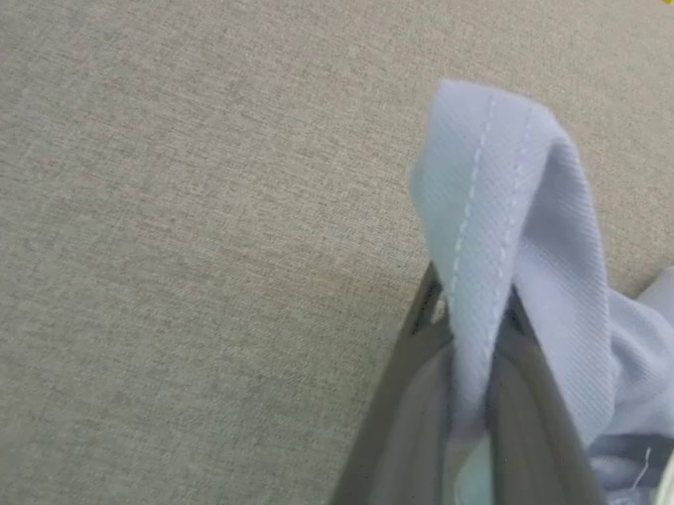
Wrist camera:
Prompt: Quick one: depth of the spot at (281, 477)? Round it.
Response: 16 cm.

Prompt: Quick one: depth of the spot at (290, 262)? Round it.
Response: 18 cm.

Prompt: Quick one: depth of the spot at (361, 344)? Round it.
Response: 18 cm.

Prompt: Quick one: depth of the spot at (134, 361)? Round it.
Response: 16 cm.

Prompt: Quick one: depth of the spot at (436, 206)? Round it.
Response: 9 cm.

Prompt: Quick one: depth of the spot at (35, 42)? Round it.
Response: 20 cm.

